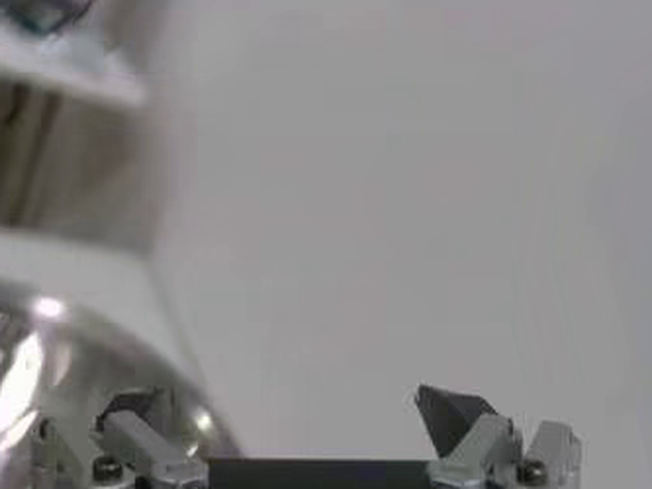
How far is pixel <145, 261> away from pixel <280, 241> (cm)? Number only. 31.6
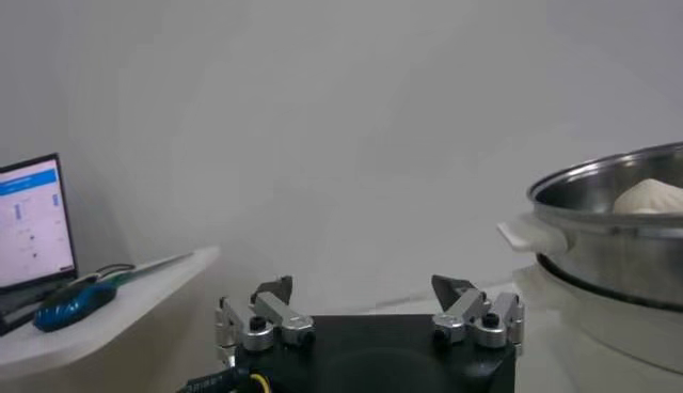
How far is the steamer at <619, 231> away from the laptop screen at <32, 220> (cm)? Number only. 86.8
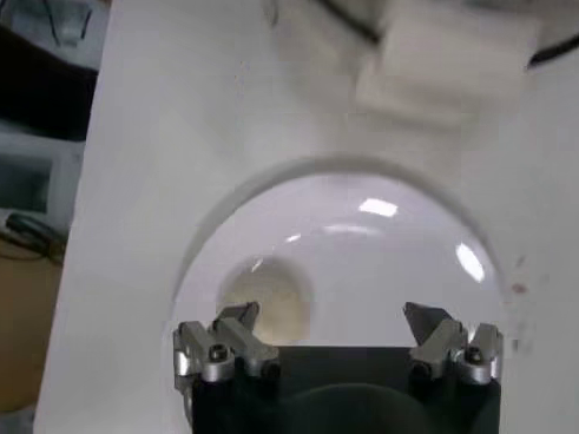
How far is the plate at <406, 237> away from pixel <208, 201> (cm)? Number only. 19.5
